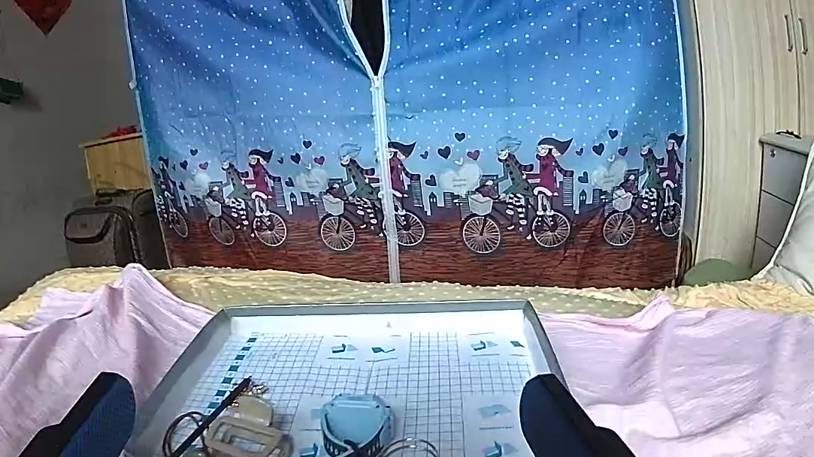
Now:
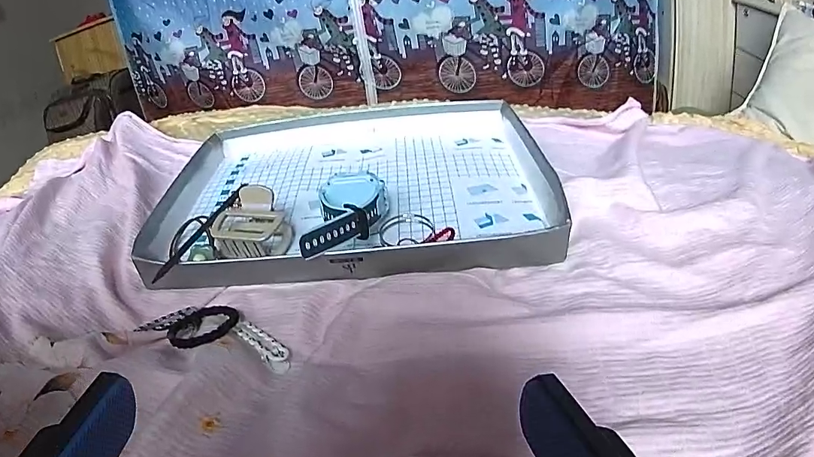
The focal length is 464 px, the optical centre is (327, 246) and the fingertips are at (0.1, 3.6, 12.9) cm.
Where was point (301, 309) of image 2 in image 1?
out of view
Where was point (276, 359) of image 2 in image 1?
out of view
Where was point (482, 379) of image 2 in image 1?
out of view
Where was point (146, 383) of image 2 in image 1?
out of view
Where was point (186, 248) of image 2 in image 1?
[179, 453]
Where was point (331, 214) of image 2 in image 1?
[331, 448]
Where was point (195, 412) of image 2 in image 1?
out of view
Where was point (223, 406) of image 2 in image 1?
out of view
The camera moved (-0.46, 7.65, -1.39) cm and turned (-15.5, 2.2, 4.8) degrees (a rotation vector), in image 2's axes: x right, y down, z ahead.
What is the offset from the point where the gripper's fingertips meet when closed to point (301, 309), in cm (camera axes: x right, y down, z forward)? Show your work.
Same point in image 1: out of view, so can't triangulate
Depth by eye ≈ 31.0 cm
Right of the camera = (x - centre x) · depth / focal length = (301 - 327) · 31.0 / 464 = -1.7 cm
Down from the camera = (y - centre y) · depth / focal length = (309 - 246) · 31.0 / 464 = 4.2 cm
Offset = (right, down, depth) - fingertips = (-1.7, 4.2, 31.0) - (0.1, 3.6, 12.9) = (-1.8, 0.6, 18.1) cm
Would the fingertips close on that exact spot? no
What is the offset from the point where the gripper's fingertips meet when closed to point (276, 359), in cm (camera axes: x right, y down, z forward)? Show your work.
Same point in image 1: out of view, so can't triangulate
Depth by eye ≈ 27.0 cm
Right of the camera ≈ -3.1 cm
Down from the camera ≈ 6.8 cm
Offset = (right, down, depth) - fingertips = (-3.1, 6.8, 27.0) - (0.1, 3.6, 12.9) = (-3.2, 3.2, 14.1) cm
Would the fingertips close on that exact spot? no
